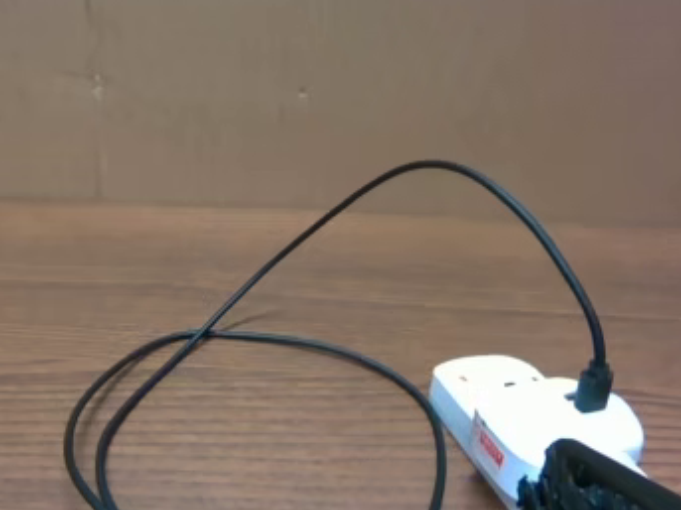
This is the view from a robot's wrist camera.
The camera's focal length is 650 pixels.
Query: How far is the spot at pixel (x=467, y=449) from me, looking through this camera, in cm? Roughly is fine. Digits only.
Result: 35
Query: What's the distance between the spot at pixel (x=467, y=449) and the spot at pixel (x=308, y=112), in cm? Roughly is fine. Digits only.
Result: 35
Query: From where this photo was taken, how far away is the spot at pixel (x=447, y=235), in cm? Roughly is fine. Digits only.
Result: 61
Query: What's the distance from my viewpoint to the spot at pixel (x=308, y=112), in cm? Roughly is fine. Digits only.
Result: 59
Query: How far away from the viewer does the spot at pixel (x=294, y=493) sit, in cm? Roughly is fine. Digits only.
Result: 32
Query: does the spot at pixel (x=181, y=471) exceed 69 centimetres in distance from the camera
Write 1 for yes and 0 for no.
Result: 0
